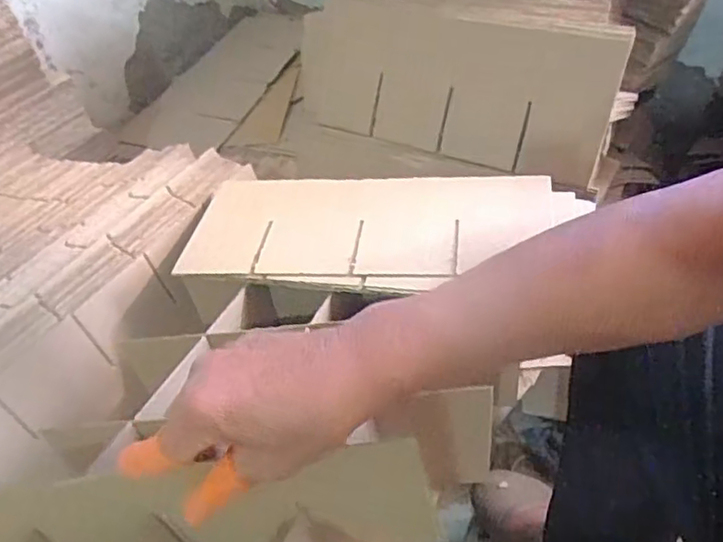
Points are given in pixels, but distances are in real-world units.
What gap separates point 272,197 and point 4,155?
0.37 meters

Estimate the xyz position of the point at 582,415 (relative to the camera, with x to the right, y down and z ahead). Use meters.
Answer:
(0.215, 0.140, 0.580)

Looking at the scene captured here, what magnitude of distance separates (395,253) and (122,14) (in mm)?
705

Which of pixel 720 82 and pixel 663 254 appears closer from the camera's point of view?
pixel 663 254

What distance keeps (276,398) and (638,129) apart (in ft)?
2.81

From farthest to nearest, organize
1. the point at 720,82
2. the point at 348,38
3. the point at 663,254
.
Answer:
the point at 720,82
the point at 348,38
the point at 663,254

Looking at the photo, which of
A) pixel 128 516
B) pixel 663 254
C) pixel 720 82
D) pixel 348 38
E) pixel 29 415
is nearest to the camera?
pixel 663 254

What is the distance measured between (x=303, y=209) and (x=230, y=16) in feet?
2.27

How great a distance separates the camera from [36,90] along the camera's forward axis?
73.0 cm

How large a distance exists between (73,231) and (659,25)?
687mm

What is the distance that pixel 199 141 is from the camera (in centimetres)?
97.5

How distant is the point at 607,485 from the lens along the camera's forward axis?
1.872 feet

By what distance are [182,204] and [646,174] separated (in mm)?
578

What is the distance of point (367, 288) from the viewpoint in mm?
486

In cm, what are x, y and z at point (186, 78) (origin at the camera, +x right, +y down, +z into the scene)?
(-29.1, -32.0, 102.3)

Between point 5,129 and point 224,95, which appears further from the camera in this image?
point 224,95

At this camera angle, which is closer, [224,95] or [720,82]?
[720,82]

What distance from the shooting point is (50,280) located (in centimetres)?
55.4

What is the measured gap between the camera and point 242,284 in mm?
512

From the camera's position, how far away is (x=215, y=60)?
104.0cm

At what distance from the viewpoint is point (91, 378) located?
0.54 meters

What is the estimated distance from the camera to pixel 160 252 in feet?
1.91

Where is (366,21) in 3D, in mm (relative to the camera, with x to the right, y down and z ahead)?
(5, -277, 675)
